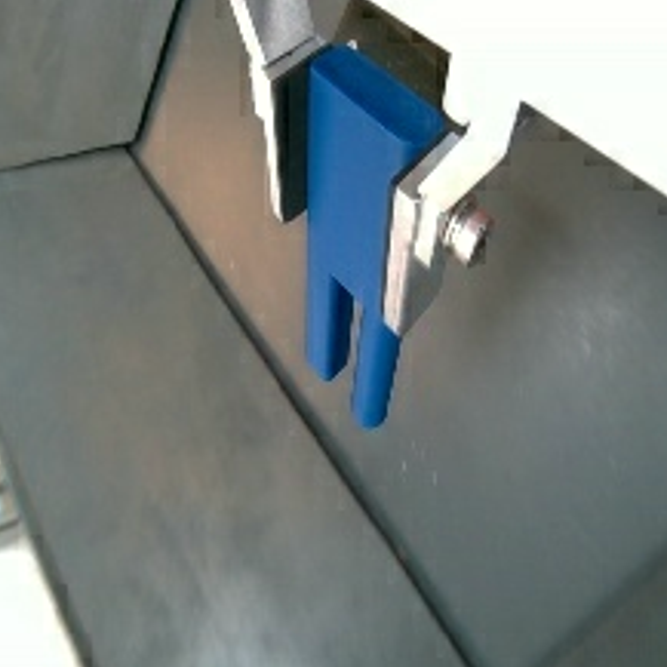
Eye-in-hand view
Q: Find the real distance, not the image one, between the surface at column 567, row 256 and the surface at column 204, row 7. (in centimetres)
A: 34.9 cm
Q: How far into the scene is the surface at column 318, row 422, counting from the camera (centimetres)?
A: 39.5 cm
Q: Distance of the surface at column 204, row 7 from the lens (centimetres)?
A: 43.2 cm
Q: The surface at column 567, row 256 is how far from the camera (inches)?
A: 11.2 in
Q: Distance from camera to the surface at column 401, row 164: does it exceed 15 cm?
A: no
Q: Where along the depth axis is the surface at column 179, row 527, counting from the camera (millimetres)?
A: 363 mm
